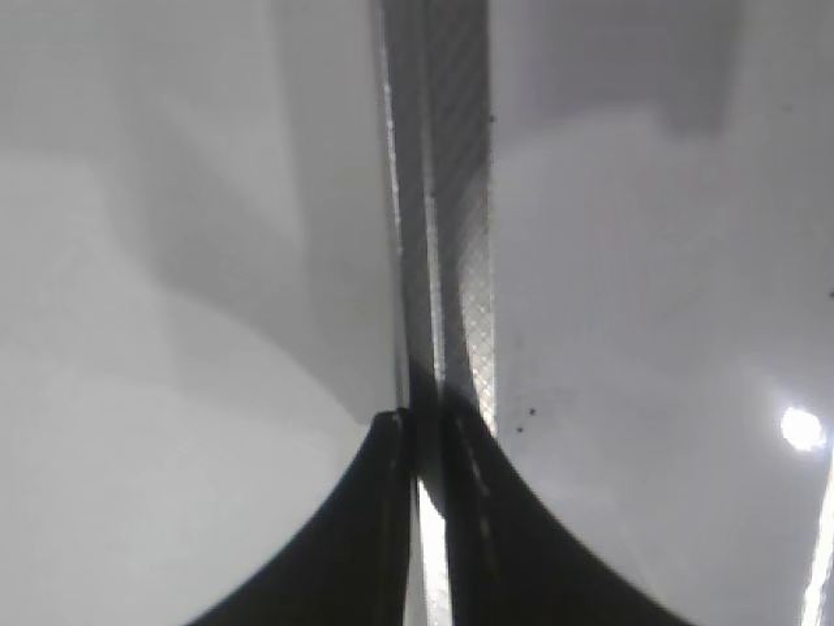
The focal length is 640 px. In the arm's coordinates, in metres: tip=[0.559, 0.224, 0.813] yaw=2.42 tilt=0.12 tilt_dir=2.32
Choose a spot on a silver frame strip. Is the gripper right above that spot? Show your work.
Silver frame strip: pixel (450, 261)
Where the gripper would land: (428, 466)
Gap right in the image ≈ 0.003 m
Gap up in the image ≈ 0.042 m
Image right, in the arm's axes = (cos(yaw), sin(yaw)) = (cos(2.42), sin(2.42)) = (-0.751, 0.661)
Image up, in the arm's axes = (-sin(yaw), cos(yaw)) = (-0.661, -0.751)
Move = gap right × image right + gap up × image up = 0.003 × (-0.751, 0.661) + 0.042 × (-0.661, -0.751) = (-0.030, -0.030) m
Goal = tip + move = (0.559, 0.224) + (-0.030, -0.030) = (0.529, 0.194) m
Length of the move = √((-0.030)² + (-0.030)²) = 0.042 m
Lined up (within 0.02 m)? 0.042 ≥ 0.02, so no
